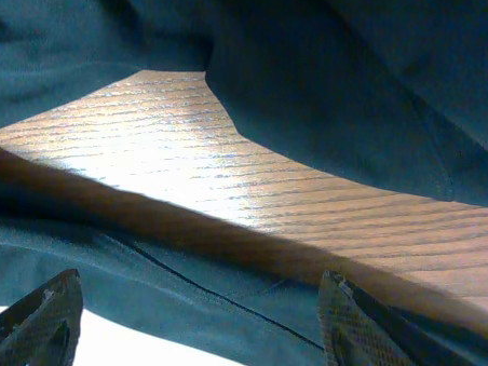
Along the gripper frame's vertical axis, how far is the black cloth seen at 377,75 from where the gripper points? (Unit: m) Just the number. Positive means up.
0.046
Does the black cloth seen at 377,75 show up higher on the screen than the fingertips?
yes
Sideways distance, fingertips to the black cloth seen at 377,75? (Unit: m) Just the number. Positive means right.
0.076
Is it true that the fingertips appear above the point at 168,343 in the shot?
yes
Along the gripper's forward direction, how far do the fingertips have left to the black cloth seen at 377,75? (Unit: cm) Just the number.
8.3
